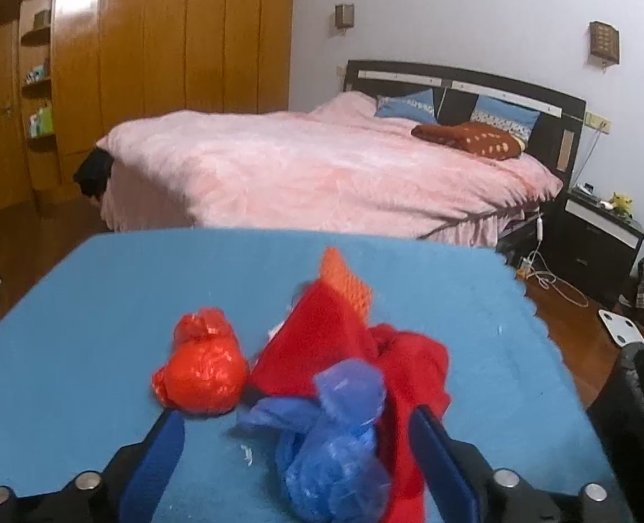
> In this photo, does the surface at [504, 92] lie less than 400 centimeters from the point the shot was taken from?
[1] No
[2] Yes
[2]
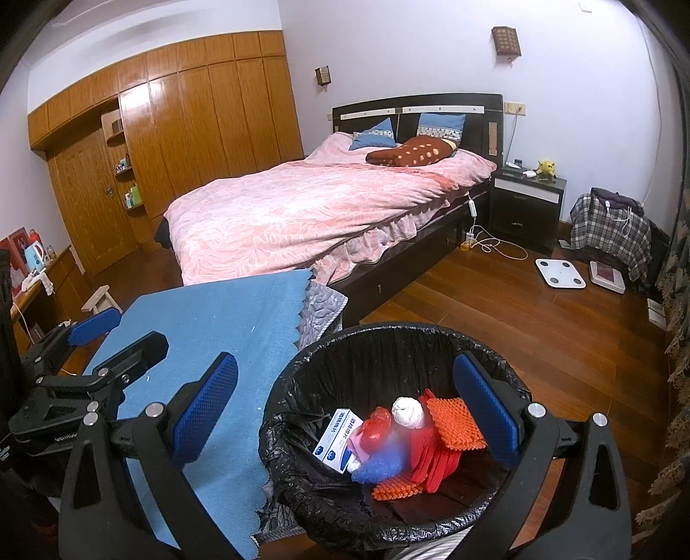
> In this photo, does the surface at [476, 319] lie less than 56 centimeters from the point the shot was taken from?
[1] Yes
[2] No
[2]
